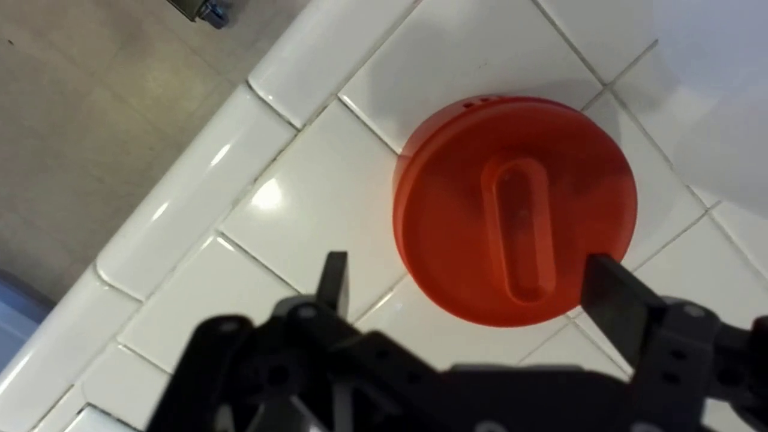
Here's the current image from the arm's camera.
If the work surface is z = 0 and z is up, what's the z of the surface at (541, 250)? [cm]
7.1cm

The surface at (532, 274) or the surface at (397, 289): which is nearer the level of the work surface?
the surface at (397, 289)

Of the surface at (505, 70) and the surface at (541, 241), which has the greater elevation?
the surface at (541, 241)

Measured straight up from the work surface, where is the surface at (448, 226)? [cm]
5.9cm

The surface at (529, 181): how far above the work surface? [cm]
7.1cm

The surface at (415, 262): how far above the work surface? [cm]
6.0cm

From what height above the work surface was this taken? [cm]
25.9cm

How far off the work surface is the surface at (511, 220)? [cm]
6.9cm

